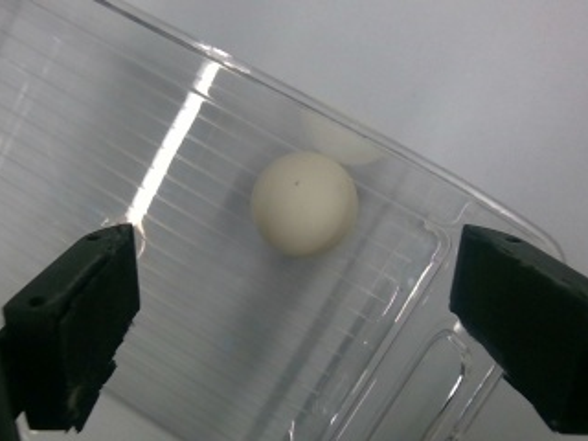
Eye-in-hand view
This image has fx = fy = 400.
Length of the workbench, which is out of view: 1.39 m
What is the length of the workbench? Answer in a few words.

1.39 m

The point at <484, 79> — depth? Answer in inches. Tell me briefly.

That's 6.7 in.

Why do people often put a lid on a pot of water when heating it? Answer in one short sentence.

A lid keeps the heat in so the water boils sooner.

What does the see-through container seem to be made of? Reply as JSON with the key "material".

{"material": "clear plastic"}

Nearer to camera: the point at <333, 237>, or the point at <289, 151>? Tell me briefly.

Closer: the point at <333, 237>

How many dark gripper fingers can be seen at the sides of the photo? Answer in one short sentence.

There are two dark gripper fingers.

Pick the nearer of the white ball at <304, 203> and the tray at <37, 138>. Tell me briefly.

The white ball, by the look of it.

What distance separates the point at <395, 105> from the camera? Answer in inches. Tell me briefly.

The camera is 6.8 in from the point at <395, 105>.

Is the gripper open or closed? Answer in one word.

Open

